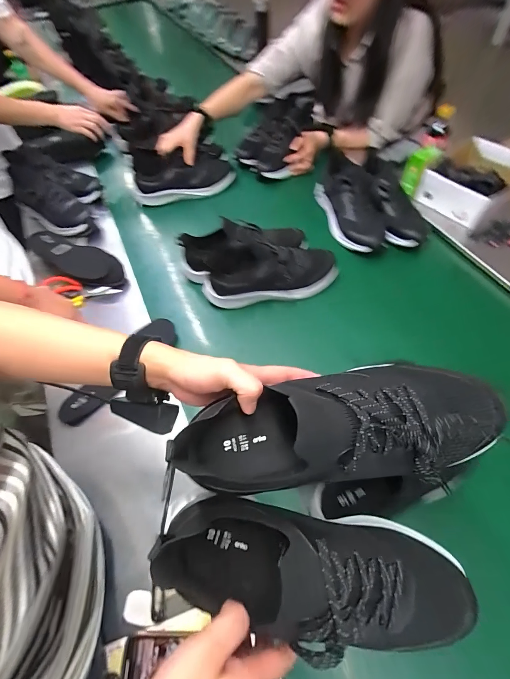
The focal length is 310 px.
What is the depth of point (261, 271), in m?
0.67
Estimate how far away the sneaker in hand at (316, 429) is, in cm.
27.7
